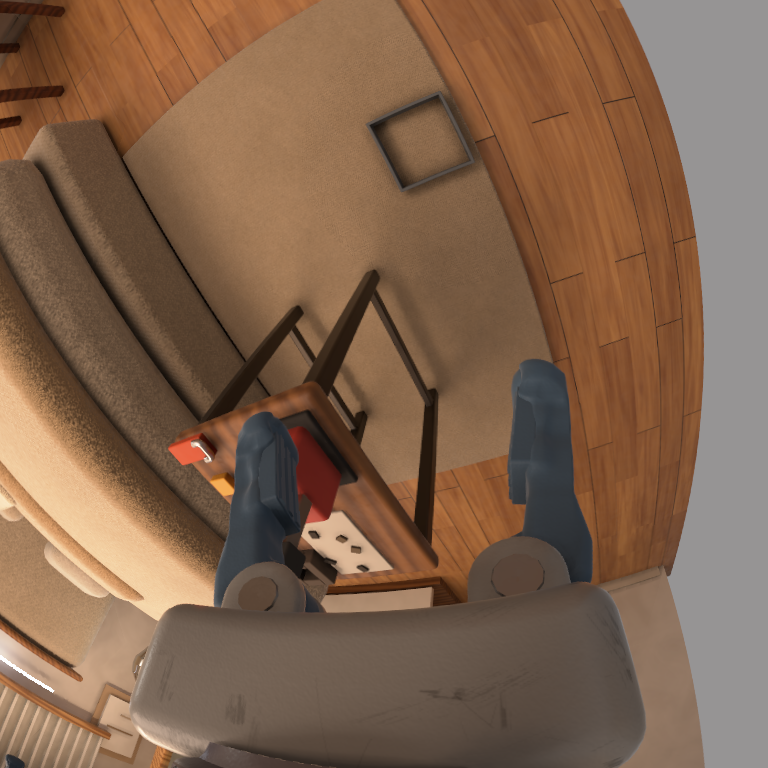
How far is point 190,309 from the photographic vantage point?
1311mm

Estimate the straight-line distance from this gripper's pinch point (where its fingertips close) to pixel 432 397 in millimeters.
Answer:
1327

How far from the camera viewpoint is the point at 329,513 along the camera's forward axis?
623 millimetres

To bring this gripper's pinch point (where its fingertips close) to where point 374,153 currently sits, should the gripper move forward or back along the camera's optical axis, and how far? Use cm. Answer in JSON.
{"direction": "forward", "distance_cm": 91.0}

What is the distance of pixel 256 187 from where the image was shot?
112.9 centimetres

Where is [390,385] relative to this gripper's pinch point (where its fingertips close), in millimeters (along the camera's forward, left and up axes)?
(1387, -21, 4)

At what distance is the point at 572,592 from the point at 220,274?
1.51 meters

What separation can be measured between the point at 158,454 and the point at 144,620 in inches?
131.49

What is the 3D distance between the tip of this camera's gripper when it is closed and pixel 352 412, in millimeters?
1501

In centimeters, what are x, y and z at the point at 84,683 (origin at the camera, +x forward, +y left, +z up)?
(193.7, 274.3, -274.3)

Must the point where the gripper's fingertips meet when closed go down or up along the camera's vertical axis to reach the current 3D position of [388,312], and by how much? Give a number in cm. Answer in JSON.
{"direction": "up", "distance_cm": 24.6}

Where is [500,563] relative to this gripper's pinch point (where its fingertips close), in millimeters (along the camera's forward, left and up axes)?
(-63, -16, -22)

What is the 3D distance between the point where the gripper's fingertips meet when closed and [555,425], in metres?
0.05

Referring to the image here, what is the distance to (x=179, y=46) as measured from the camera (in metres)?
0.84

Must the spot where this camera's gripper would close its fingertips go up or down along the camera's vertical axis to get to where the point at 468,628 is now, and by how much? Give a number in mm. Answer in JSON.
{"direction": "down", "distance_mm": 20}

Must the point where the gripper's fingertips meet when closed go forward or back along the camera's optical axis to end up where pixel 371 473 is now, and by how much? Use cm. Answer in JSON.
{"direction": "forward", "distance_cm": 60.3}

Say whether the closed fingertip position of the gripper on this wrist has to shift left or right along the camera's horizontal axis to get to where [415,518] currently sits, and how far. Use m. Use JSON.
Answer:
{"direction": "right", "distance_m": 0.081}

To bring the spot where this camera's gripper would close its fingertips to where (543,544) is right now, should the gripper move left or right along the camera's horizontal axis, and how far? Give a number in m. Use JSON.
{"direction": "right", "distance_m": 0.024}

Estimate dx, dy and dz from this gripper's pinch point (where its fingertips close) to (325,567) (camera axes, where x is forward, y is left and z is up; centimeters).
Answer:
(78.7, 15.7, -46.8)

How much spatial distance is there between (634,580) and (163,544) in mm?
2973
